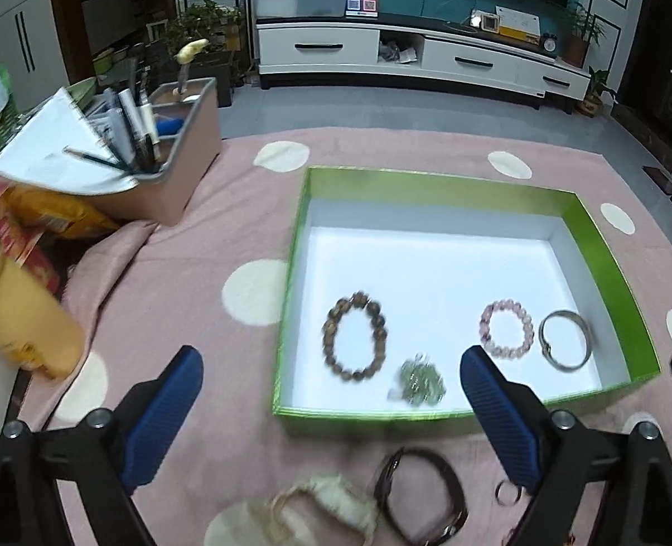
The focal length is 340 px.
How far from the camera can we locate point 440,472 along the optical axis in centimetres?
19.9

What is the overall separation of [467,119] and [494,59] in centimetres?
44.9

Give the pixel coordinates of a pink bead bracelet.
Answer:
(506, 329)

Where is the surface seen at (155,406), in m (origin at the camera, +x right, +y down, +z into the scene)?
(-0.047, 0.036, 0.076)

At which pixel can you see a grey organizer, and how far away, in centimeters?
(169, 162), 29.5 centimeters

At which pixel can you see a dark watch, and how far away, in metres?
(421, 498), 0.189 metres

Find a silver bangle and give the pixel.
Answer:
(566,341)

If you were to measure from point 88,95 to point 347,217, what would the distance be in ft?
1.232

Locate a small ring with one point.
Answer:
(507,492)

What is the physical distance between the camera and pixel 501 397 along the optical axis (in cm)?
8.2

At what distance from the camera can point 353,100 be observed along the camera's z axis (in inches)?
60.57

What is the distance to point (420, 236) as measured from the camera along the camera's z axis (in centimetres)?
33.3

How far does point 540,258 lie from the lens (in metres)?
0.322

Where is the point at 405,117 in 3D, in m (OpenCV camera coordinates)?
(0.326, -0.713, 1.449)

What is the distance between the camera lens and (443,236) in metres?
0.335

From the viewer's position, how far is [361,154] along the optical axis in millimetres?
422

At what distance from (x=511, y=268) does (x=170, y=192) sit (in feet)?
1.157

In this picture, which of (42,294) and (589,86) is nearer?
(42,294)

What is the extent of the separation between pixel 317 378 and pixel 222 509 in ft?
0.389

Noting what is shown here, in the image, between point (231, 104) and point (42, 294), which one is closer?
point (42, 294)

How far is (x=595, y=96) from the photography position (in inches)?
68.03

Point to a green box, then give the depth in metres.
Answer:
(604, 257), 0.243 metres

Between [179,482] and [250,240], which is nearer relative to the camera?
[179,482]
